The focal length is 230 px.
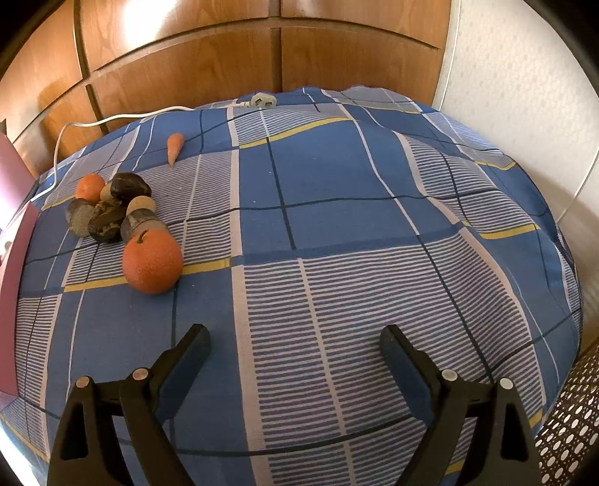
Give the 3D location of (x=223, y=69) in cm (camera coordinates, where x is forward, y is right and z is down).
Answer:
(30.2, -13.1, -35.6)

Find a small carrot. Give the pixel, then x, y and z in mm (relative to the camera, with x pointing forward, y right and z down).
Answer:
[174,148], at (218, -139, -131)

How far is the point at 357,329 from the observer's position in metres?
0.12

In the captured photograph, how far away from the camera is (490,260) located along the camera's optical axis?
0.393 feet

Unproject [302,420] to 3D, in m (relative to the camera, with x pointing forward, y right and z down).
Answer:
(0.086, 0.004, 0.072)

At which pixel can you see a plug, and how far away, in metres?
[262, 100], 0.271 metres

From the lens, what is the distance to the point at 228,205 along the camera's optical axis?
172 millimetres

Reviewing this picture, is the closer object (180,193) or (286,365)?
(286,365)

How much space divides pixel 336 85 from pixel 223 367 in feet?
1.67

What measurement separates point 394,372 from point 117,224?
21.3 cm

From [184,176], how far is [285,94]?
0.28 metres

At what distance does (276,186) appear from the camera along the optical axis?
0.608 feet

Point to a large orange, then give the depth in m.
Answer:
(152, 261), 0.108 m

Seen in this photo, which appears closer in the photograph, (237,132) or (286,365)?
(286,365)

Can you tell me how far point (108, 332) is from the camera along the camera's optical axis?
109 millimetres

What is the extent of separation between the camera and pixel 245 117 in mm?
230

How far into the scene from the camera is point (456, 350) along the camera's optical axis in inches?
4.04

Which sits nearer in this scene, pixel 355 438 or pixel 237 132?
pixel 355 438

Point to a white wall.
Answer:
(524,75)

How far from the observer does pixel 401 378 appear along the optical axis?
0.259 ft

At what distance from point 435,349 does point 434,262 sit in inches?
2.50
